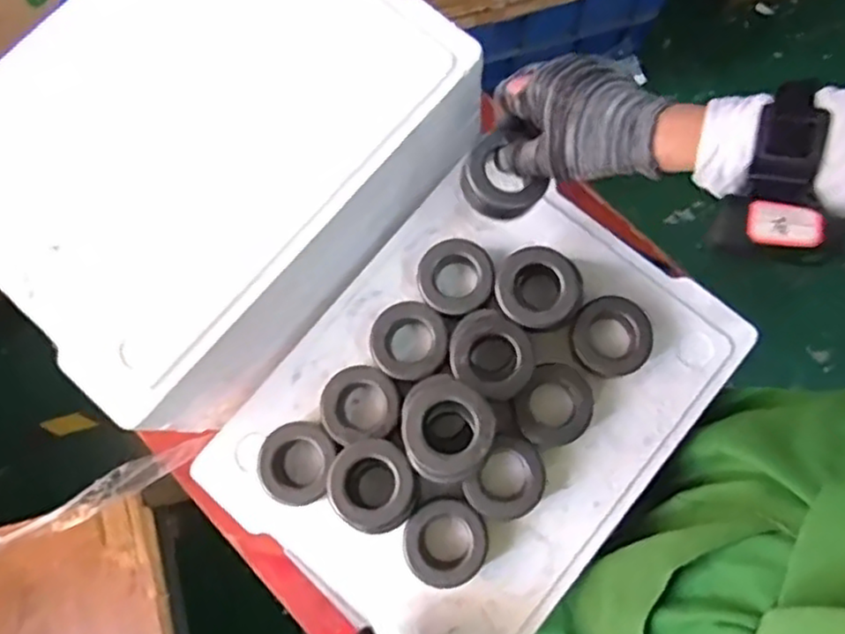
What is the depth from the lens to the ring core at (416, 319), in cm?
54.7
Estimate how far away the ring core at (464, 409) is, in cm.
47.6
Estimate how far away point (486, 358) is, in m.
0.499
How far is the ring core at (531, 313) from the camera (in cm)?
52.3
